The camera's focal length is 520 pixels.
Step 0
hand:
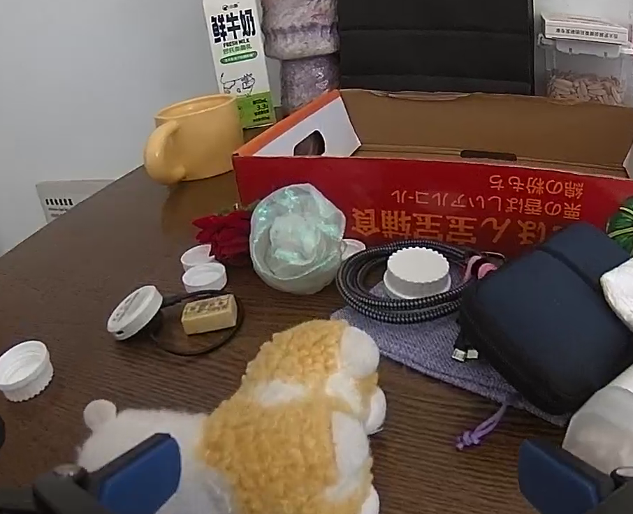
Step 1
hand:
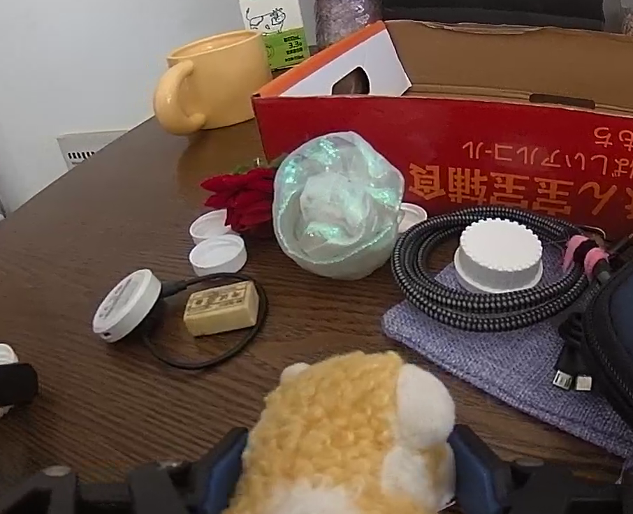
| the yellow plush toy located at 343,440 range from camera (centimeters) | 10.3 |
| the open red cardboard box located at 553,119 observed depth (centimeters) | 21.6 |
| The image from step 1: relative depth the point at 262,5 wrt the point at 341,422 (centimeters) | 47.7 |
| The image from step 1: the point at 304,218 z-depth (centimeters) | 21.9 |
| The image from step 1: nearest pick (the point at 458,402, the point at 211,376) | point at 458,402 |
